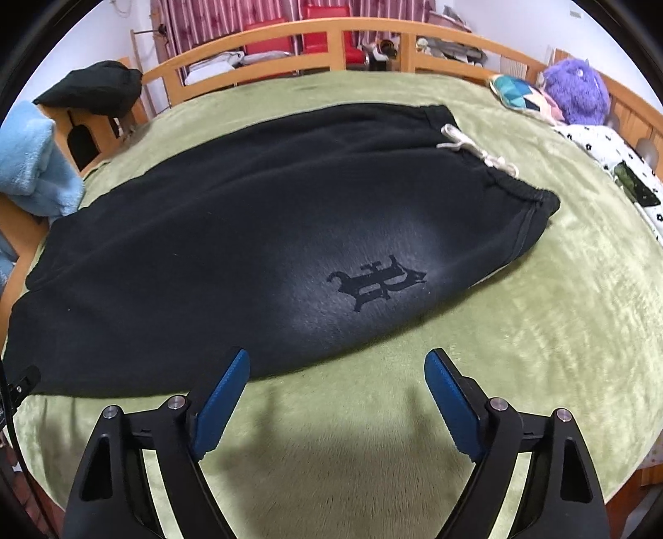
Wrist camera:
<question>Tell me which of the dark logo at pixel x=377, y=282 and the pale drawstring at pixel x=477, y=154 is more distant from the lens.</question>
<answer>pale drawstring</answer>
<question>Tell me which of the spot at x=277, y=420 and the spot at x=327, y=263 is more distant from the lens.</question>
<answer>spot at x=327, y=263</answer>
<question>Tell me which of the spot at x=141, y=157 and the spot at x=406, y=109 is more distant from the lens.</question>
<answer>spot at x=141, y=157</answer>
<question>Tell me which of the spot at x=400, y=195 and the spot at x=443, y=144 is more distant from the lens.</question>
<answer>spot at x=443, y=144</answer>
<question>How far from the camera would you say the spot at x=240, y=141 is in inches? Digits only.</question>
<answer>13.9</answer>
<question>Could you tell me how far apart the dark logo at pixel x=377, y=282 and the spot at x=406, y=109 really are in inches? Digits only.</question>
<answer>13.9</answer>
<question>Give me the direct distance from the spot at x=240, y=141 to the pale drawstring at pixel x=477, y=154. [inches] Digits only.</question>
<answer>14.4</answer>
